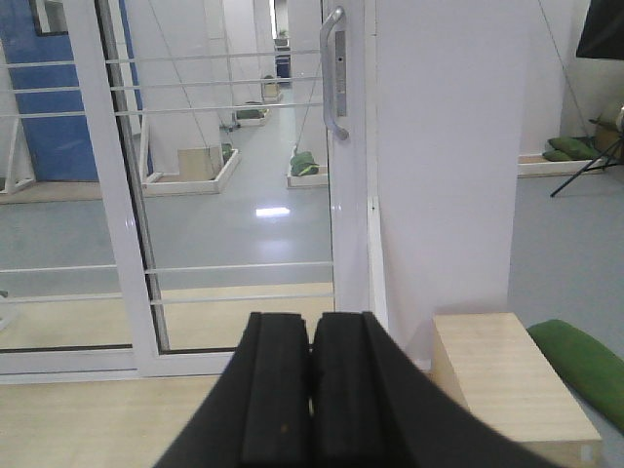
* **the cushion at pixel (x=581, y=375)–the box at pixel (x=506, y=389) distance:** 0.47 m
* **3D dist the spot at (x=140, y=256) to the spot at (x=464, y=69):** 1.06 m
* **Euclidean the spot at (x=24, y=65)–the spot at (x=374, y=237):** 1.06 m
